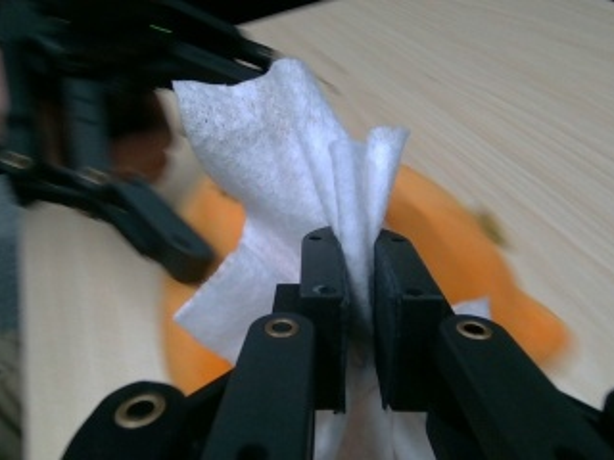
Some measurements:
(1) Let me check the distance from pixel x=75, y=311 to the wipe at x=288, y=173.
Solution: 18.2 centimeters
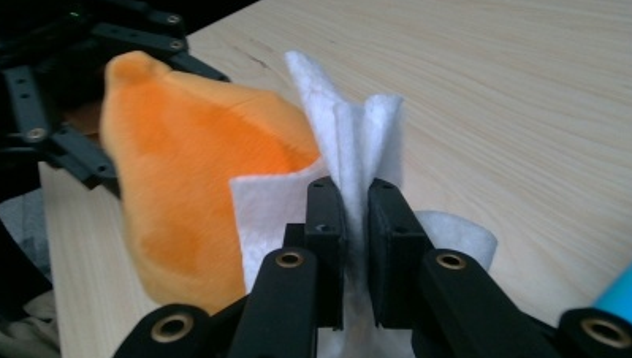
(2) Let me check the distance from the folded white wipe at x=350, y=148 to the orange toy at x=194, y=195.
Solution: 5.2 centimeters
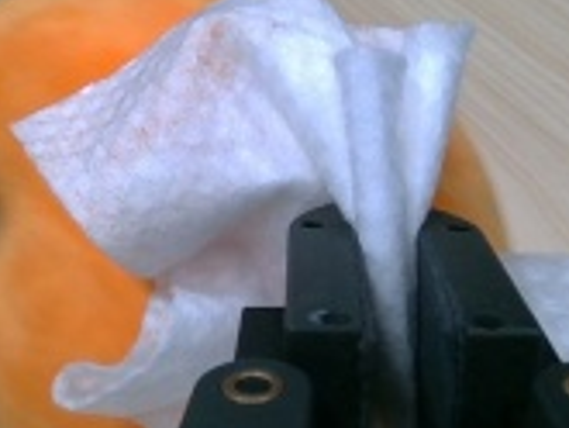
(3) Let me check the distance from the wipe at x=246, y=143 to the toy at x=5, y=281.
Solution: 4.5 centimeters
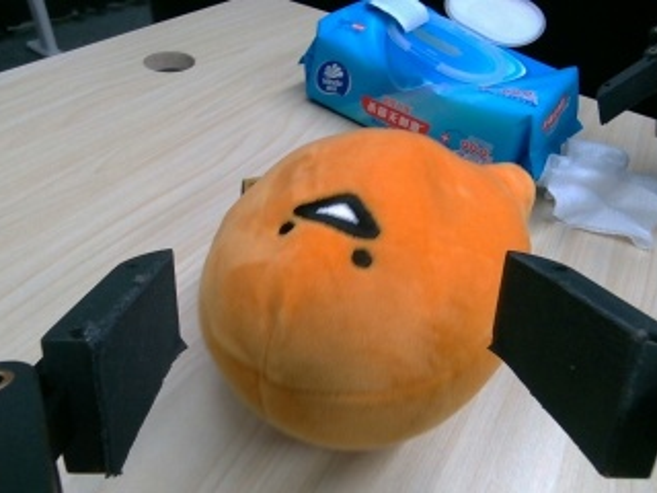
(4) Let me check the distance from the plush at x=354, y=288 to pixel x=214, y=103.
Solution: 30.3 centimeters
